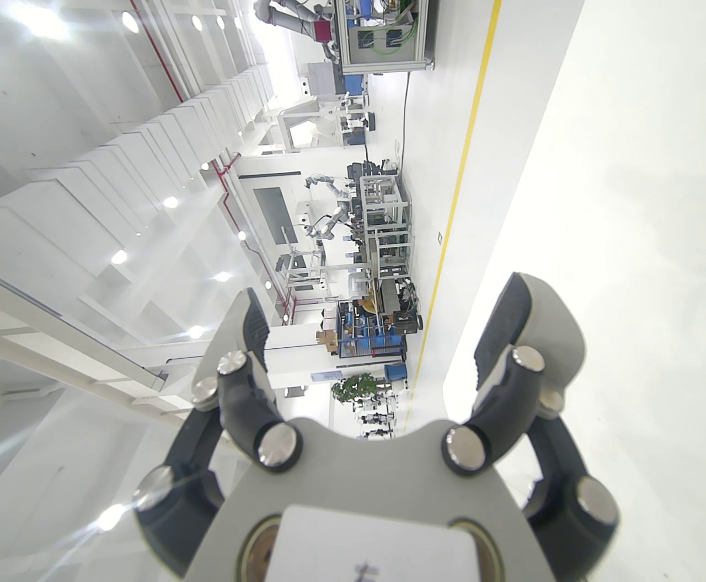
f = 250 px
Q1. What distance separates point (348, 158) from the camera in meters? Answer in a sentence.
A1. I'd say 6.33 m.

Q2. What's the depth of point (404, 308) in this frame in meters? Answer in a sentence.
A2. Its depth is about 4.59 m.

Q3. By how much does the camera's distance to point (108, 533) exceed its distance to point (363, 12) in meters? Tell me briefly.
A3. Around 1.19 m, I think.

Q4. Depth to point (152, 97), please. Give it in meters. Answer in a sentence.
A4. Its depth is about 4.39 m.

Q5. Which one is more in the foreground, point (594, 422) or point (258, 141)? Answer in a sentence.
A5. That would be point (594, 422).

